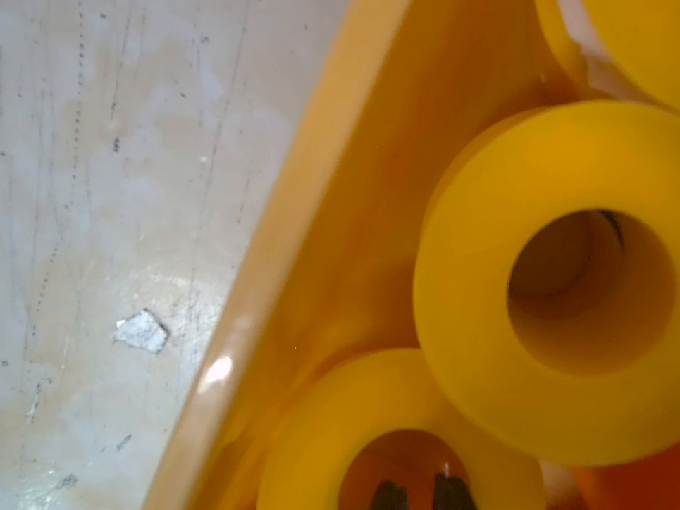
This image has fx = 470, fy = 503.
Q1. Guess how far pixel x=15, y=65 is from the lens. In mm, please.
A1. 131 mm from the camera.

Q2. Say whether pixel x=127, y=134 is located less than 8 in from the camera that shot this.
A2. yep

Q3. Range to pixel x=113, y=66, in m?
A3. It's roughly 0.127 m from the lens.

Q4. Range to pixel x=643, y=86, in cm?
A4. 6.7 cm from the camera.

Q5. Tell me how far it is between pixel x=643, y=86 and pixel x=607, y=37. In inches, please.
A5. They're about 0.4 in apart.

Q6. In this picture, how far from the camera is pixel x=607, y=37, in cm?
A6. Somewhere near 6.6 cm.

